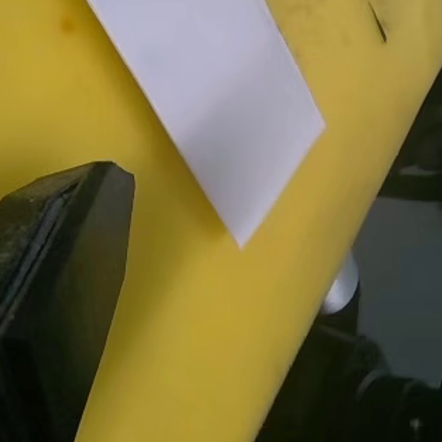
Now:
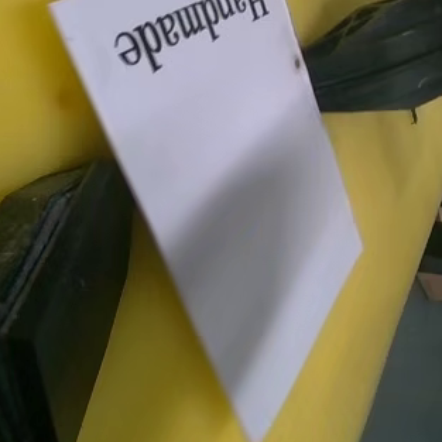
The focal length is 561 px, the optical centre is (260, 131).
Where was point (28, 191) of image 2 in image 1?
on the gripper
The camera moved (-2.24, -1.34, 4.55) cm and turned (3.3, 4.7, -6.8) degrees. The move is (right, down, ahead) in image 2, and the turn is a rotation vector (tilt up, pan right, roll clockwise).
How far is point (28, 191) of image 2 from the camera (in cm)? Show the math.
Match in image 1: it moves with the camera, so can't triangulate
Depth by eye ≈ 7.8 cm
